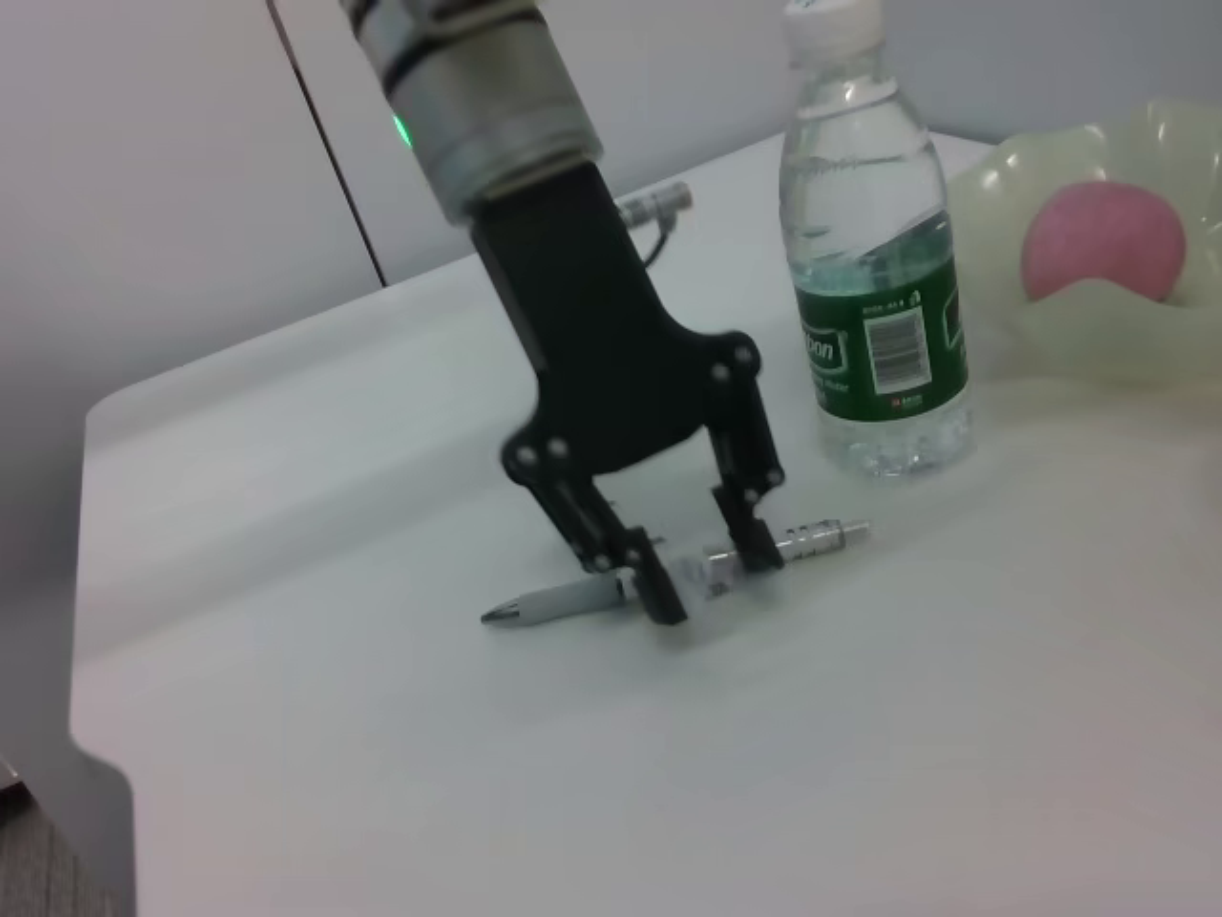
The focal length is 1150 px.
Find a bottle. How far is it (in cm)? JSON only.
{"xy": [867, 285], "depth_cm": 41.0}
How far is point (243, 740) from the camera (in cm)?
42.0
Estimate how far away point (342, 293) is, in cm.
85.2
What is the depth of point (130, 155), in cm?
75.8
